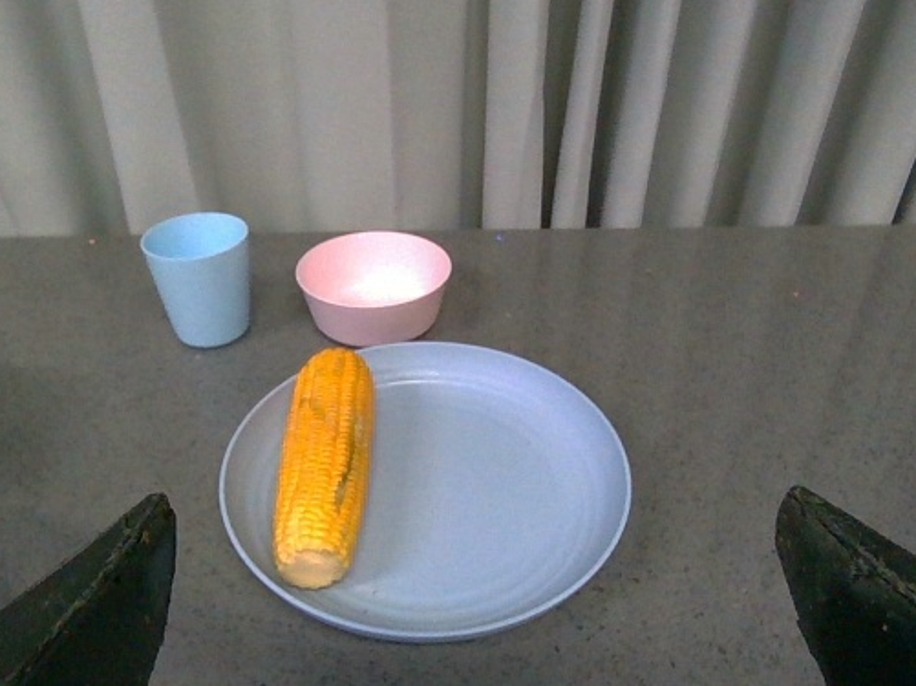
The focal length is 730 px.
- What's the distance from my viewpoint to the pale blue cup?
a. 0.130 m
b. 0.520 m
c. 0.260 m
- b.
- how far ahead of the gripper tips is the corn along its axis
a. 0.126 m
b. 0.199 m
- b.
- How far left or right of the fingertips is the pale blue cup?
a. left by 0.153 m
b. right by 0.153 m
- a.
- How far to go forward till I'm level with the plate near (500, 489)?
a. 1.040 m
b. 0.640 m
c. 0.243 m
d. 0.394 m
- c.
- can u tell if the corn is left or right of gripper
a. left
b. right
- a.
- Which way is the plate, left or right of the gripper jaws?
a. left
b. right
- b.
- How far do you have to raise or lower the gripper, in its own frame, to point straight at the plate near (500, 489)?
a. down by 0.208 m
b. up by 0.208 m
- a.
